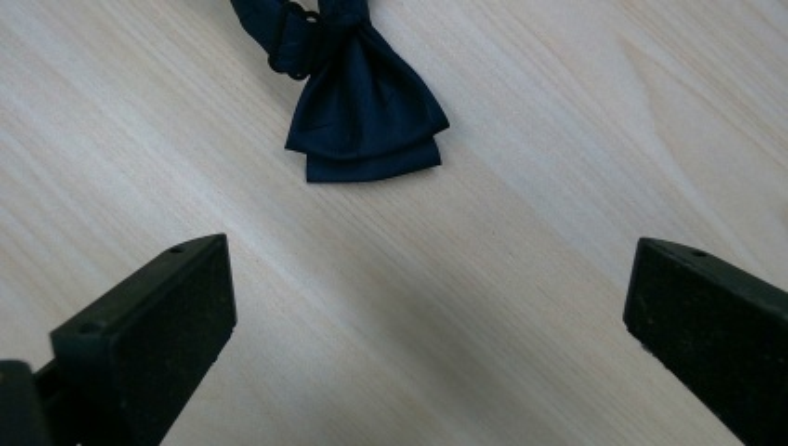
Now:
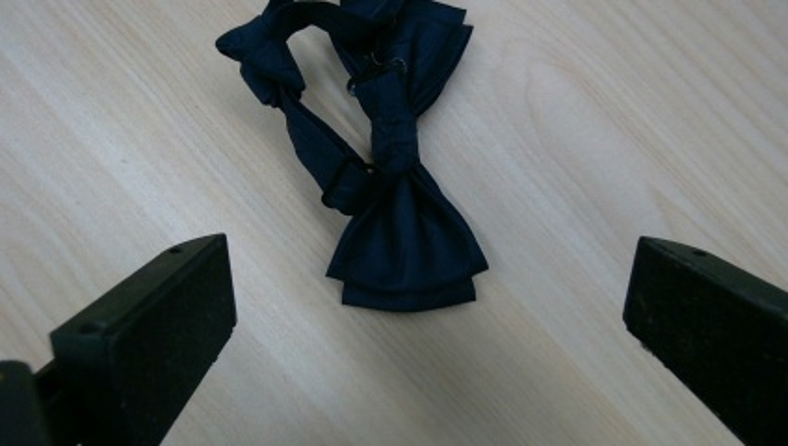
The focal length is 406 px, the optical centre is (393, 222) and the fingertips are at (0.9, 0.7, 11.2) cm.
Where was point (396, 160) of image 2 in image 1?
[344, 18]
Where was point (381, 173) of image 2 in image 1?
[326, 25]
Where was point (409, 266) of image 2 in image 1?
[368, 131]
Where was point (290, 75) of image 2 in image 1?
out of view
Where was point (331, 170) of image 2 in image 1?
[272, 25]
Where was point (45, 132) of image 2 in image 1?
out of view
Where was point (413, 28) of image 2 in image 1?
out of view
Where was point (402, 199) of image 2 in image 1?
[355, 62]
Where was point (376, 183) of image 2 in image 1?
[324, 39]
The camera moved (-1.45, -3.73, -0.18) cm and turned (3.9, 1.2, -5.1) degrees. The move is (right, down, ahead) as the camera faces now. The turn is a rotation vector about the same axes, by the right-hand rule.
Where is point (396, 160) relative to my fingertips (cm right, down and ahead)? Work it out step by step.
In image 1: (344, 18)
Lens distortion: small
Corrected for the turn = (344, 18) rotated by (-3.9, -1.2, 5.1) degrees = (354, 47)
Disparity in y = 47 - 160 = -113 px
Pixels from centre = 47 - 222 = -175 px
Depth = (focal length × move down - pixels from centre × move ahead) / disparity = (406 × (-3.73) - (-175) × (-0.18)) / (-113) = (-1514.38 - 31.5) / (-113) = -1545.88 / (-113) = 13.7 cm
Right of the camera = (x - centre x) × depth / focal length = (396 - 393) × 13.7 / 406 = 0.1 cm
Down from the camera = (y - centre y) × depth / focal length = (160 - 222) × 13.7 / 406 = -2.1 cm
From the fingertips = (right, down, depth) - fingertips = (0.1, -2.1, 13.7) - (0.9, 0.7, 11.2) = (-0.8, -2.8, 2.5) cm
Between the fingers? no
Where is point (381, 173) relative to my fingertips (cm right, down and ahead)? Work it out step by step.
In image 1: (326, 25)
Lens distortion: small
Corrected for the turn = (326, 25) rotated by (-3.9, -1.2, 5.1) degrees = (336, 52)
Disparity in y = 52 - 173 = -121 px
Pixels from centre = 52 - 222 = -170 px
Depth = (focal length × move down - pixels from centre × move ahead) / disparity = (406 × (-3.73) - (-170) × (-0.18)) / (-121) = (-1514.38 - 30.6) / (-121) = -1544.98 / (-121) = 12.8 cm
Right of the camera = (x - centre x) × depth / focal length = (381 - 393) × 12.8 / 406 = -0.4 cm
Down from the camera = (y - centre y) × depth / focal length = (173 - 222) × 12.8 / 406 = -1.5 cm
From the fingertips = (right, down, depth) - fingertips = (-0.4, -1.5, 12.8) - (0.9, 0.7, 11.2) = (-1.3, -2.2, 1.6) cm
Between the fingers? no
